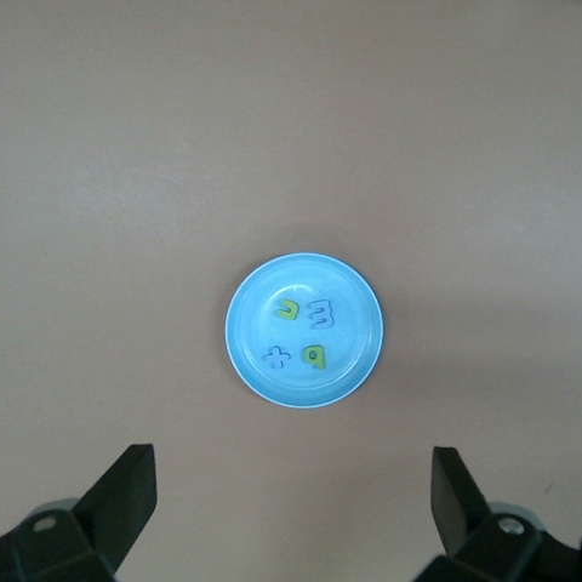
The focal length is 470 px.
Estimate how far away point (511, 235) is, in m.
0.630
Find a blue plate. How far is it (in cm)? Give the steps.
Pixel: (303, 327)
Edge pixels: (226, 331), (382, 331)
Size in pixels = 382 - 226 = 156 px
True size ≈ 19.9 cm
Depth = focal length * true size / size in pixels = 470 * 19.9 / 156 = 60.0 cm
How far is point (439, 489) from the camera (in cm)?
14.2
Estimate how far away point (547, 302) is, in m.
0.643
